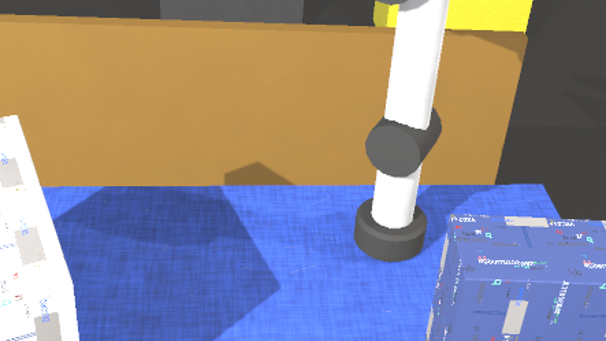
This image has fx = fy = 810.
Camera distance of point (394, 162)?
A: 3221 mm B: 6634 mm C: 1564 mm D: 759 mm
D
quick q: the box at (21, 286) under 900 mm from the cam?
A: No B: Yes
B
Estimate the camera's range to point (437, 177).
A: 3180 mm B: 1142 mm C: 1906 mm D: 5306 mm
B
